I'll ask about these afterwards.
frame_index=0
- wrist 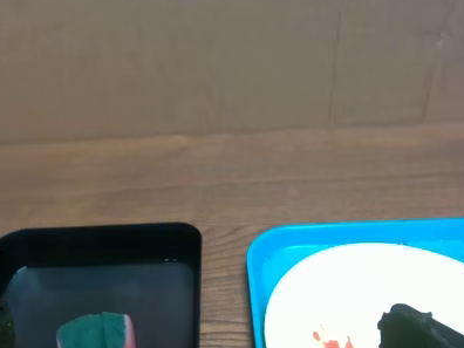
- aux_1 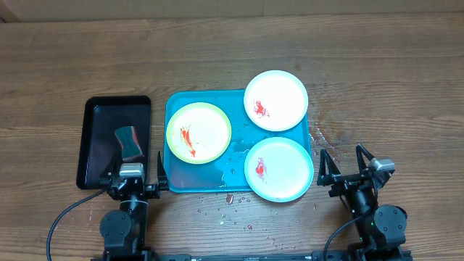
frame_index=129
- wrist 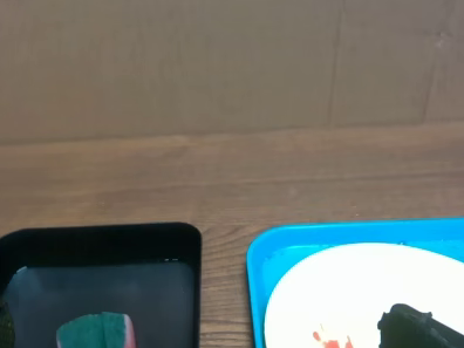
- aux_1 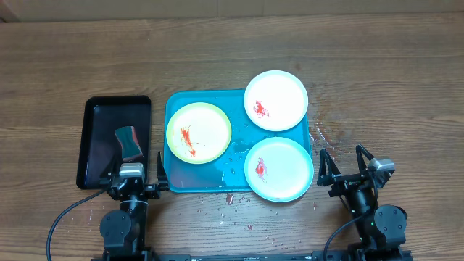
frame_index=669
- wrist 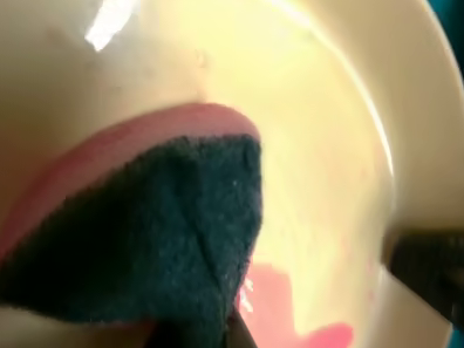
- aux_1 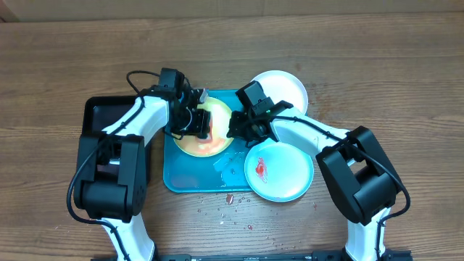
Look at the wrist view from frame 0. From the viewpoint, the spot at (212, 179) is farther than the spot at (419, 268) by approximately 17.2 centimeters.
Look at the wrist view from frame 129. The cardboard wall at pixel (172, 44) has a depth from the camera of 55.1 centimeters.
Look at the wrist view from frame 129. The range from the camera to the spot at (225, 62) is 56.6 centimeters.
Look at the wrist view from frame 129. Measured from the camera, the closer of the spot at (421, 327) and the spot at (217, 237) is the spot at (421, 327).
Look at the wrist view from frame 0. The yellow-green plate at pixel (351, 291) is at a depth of 30.6 centimeters.
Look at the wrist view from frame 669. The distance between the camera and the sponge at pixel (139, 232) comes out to 7.5 centimeters.
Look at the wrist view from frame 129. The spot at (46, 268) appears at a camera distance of 34.2 centimeters.
